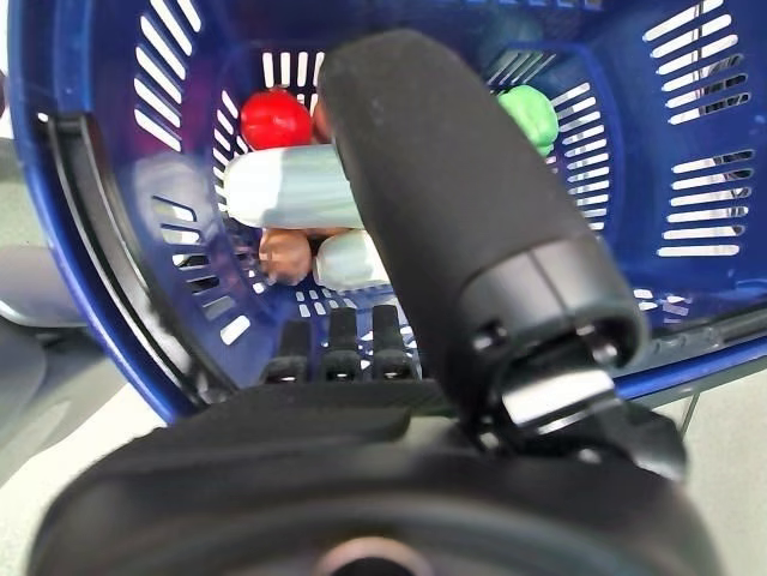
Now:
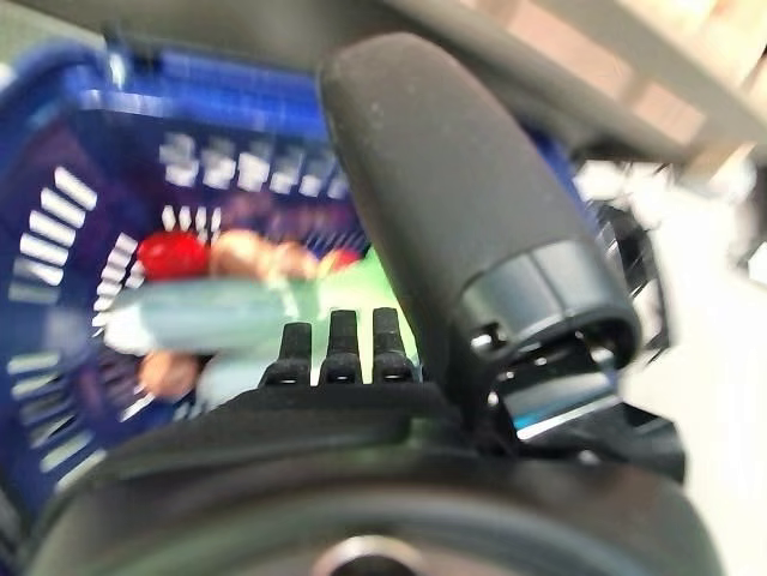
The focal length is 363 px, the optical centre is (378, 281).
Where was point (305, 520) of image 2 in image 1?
on the gripper
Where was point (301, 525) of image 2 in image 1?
on the gripper
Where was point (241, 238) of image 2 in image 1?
hidden
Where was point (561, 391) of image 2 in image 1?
moved
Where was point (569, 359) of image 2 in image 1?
on the gripper
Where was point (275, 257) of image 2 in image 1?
hidden
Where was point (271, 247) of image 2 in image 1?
hidden
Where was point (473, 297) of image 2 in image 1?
moved
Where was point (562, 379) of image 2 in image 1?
moved
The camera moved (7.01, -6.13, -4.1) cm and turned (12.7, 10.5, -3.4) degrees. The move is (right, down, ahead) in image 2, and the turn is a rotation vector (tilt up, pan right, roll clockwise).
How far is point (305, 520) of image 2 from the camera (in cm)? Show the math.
Match in image 1: it moves with the camera, so can't triangulate
Depth ≈ 4.5 cm
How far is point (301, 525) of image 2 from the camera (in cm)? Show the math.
Match in image 1: it moves with the camera, so can't triangulate
Depth ≈ 4.4 cm
